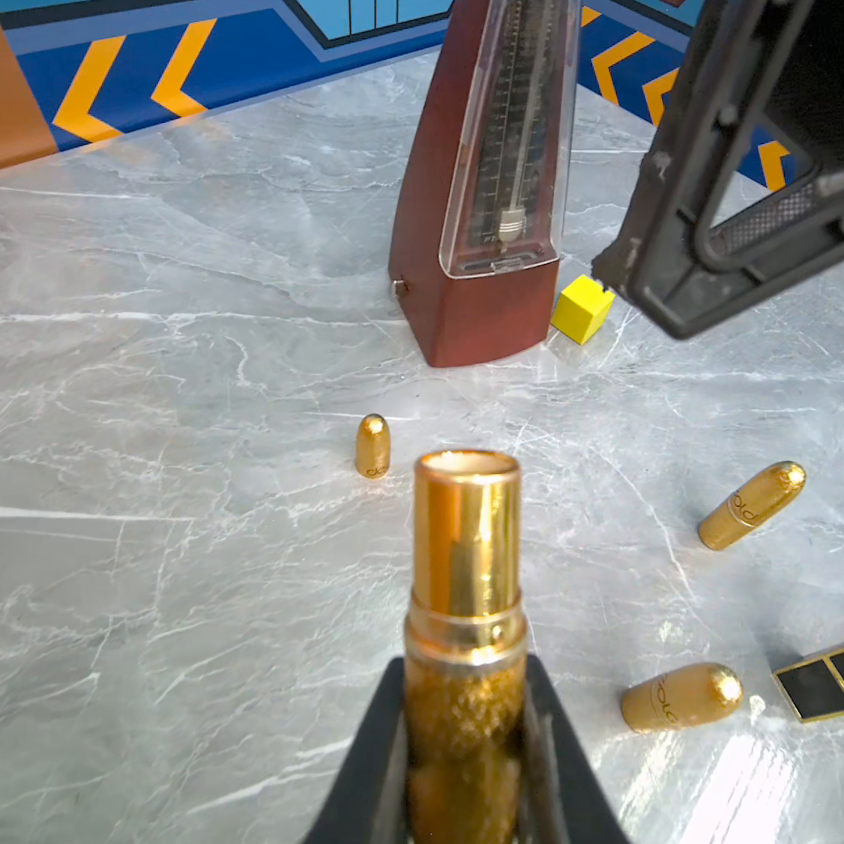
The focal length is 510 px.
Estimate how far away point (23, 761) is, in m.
0.193
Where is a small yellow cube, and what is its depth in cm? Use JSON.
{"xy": [580, 311], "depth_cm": 35.2}
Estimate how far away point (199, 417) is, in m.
0.289
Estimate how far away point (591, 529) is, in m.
0.286
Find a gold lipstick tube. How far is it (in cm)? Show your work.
Pixel: (466, 578)
Endpoints: (405, 652), (525, 652)
Span in the image = 525 - 405 = 120 px
Actual span: about 1.8 cm
Depth = focal length * actual span / span in the image = 510 * 1.8 / 120 = 7.7 cm
